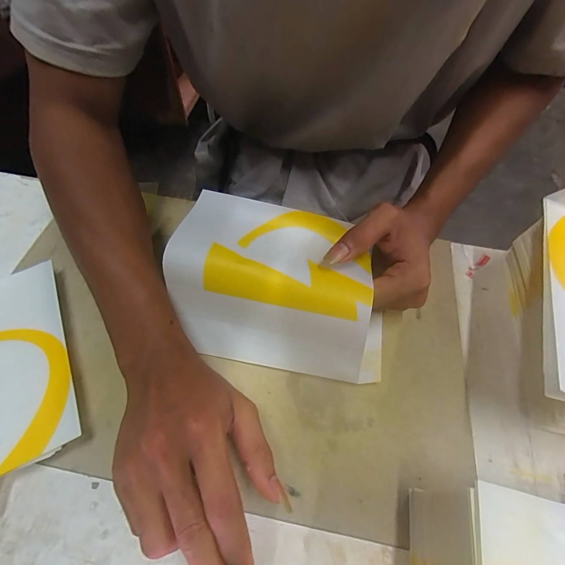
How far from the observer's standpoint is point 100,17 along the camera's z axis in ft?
0.808

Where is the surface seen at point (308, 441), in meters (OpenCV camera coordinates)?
(0.020, 0.124, 0.252)

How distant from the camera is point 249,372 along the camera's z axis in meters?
0.279

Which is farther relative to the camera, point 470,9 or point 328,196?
point 328,196

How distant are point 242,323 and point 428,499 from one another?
7.15 inches

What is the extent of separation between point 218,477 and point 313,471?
0.299 feet

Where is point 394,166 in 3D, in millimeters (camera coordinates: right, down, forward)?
(145, -150, 416)

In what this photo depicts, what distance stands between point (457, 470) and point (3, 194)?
549mm

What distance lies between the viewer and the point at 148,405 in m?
0.209

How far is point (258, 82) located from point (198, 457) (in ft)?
0.995

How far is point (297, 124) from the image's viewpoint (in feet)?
1.093

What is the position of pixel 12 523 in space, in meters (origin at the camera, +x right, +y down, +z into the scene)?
(-0.187, 0.167, 0.222)

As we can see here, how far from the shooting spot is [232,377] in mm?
277

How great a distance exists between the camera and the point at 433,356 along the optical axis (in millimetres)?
292

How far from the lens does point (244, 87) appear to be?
0.298 metres

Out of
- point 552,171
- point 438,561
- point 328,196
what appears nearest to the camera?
point 438,561

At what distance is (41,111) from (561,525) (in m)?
0.465

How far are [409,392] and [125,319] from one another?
24.0cm

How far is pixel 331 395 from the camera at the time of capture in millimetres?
272

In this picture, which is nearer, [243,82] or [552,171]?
[243,82]

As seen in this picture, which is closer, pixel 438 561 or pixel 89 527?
pixel 438 561

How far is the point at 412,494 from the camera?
234 mm

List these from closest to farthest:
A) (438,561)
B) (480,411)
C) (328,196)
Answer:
1. (438,561)
2. (480,411)
3. (328,196)
